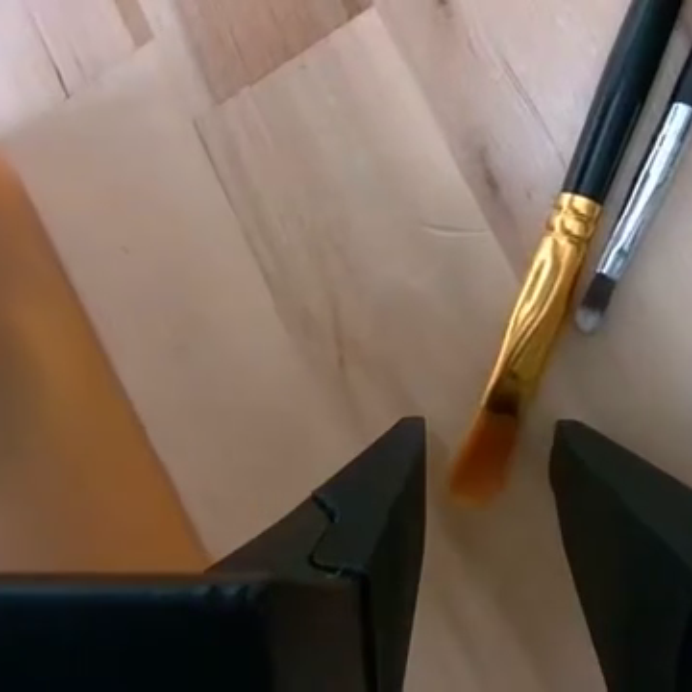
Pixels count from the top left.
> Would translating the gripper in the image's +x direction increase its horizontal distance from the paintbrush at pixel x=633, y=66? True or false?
False
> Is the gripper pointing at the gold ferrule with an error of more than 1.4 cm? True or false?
True
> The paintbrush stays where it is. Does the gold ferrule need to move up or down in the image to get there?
Up
